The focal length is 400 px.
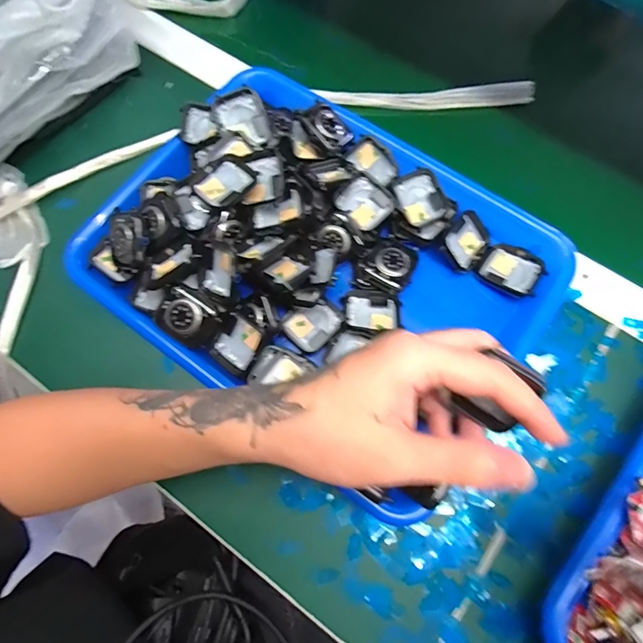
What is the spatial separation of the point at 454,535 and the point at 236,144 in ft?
1.077

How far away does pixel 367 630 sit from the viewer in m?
0.262

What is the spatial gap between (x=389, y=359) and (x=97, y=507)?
0.716 meters

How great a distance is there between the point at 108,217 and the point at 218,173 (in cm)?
10.0

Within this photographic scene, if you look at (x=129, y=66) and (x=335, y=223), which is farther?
(x=129, y=66)

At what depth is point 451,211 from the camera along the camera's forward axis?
31.7 cm

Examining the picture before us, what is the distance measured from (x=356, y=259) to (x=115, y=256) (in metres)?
0.188

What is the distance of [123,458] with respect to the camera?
0.747 ft

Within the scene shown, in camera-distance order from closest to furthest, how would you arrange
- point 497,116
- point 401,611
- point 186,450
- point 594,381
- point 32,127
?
1. point 186,450
2. point 401,611
3. point 594,381
4. point 32,127
5. point 497,116

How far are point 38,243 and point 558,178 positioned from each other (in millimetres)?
1185

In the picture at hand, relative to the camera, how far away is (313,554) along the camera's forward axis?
275mm

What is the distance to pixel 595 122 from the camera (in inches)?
39.79

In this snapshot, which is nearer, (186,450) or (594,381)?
(186,450)

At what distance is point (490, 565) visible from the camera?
0.888 feet

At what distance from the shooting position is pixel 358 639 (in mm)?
261

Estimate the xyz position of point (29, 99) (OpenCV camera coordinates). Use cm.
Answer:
(-24.8, -18.9, 33.8)

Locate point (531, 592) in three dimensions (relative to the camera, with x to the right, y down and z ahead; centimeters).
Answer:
(14.0, 18.0, 26.5)

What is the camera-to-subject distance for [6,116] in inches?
13.11

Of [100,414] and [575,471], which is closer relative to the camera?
[100,414]

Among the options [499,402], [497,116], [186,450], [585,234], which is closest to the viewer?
[499,402]

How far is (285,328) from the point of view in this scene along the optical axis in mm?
312

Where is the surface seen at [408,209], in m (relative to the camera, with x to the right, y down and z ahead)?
(0.070, -0.090, 0.321)

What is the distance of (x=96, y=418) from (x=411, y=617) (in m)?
0.238
